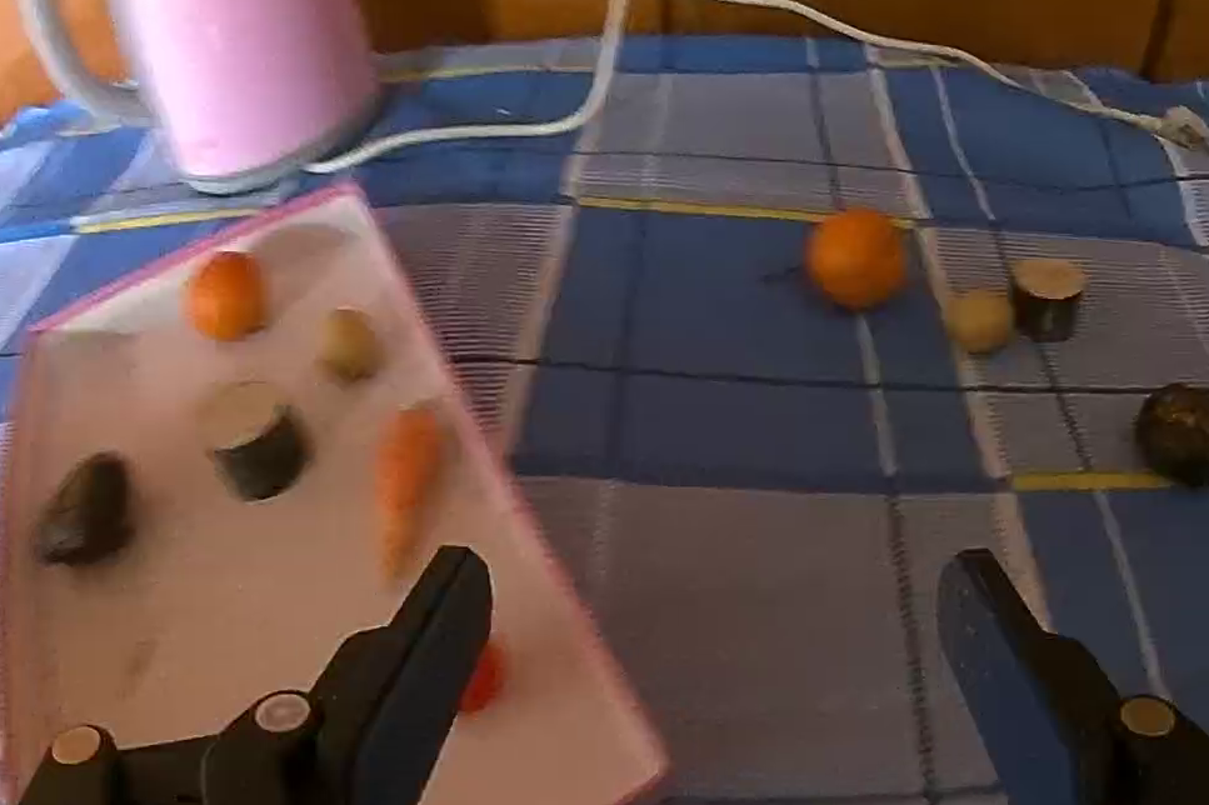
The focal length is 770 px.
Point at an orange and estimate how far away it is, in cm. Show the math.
Pixel: (853, 250)
Opposite edges: (839, 214), (876, 306)
Size in pixels = √((876 - 839)² + (306 - 214)²) = 99 px
Actual size ≈ 4.0 cm
Depth = focal length × actual size / size in pixels = 770 × 4.0 / 99 = 31.1 cm
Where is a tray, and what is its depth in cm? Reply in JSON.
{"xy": [228, 600], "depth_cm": 20.3}
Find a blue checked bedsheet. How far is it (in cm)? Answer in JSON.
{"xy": [755, 475], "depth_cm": 25.4}
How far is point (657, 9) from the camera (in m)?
0.52
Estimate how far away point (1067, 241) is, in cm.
35.9
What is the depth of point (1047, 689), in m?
0.07
